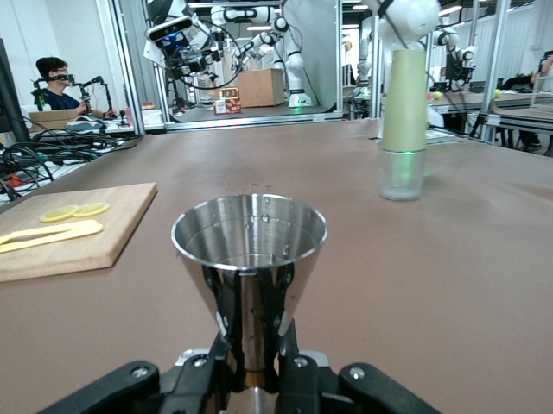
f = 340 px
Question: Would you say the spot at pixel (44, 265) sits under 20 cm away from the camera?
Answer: no

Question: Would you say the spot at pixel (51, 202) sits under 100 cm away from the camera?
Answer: yes

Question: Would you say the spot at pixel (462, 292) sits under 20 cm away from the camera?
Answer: no

